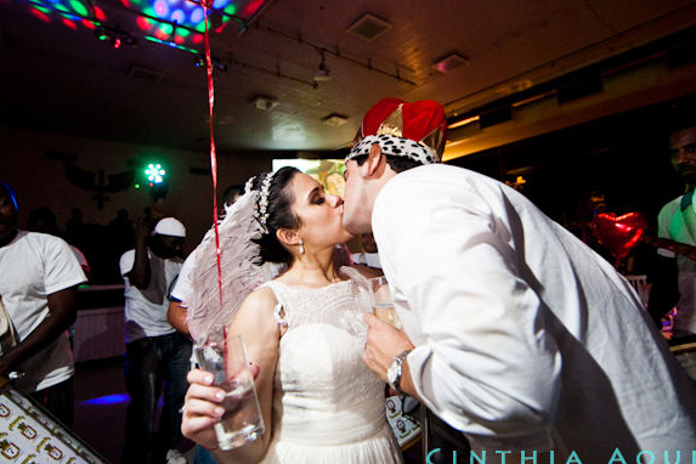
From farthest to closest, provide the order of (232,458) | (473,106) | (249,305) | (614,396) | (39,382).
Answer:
(473,106), (39,382), (249,305), (232,458), (614,396)

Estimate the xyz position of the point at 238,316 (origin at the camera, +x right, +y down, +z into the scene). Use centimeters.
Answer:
(-44, 34, 154)

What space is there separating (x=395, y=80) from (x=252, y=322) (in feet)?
24.0

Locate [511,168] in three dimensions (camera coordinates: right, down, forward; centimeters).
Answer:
(443, -174, 1038)

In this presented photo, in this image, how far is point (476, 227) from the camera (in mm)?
793

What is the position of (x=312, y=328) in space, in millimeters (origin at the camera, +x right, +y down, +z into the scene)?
(-148, 399, 1596)

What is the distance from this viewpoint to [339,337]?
63.6 inches

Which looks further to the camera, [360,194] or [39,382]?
[39,382]

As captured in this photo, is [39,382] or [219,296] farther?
[39,382]

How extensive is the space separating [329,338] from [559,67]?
326 inches

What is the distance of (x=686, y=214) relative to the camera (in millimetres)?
3036

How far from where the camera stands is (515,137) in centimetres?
1018

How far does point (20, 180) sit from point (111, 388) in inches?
273

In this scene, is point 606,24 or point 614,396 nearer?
point 614,396

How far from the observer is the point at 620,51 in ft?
23.5

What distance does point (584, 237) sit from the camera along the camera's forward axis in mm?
8412

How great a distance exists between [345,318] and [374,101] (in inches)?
306

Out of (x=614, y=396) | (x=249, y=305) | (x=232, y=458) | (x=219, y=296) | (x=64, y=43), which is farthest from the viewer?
(x=64, y=43)

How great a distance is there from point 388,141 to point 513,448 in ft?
3.30

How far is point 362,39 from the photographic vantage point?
6.28 metres

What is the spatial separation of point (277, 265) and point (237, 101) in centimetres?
740

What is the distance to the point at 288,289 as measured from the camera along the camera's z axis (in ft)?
5.62

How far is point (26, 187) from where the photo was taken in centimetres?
974
